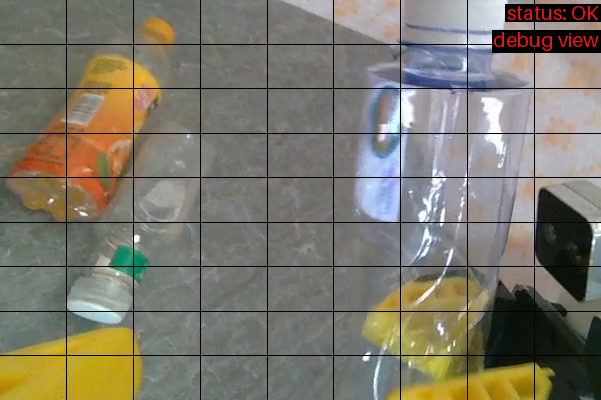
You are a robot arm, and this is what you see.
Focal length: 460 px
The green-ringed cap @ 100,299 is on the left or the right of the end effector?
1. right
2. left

2

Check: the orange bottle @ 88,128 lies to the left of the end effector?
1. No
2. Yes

2

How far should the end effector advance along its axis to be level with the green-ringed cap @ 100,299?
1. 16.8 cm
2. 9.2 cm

1

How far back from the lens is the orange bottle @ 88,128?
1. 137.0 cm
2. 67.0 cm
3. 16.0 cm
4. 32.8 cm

4

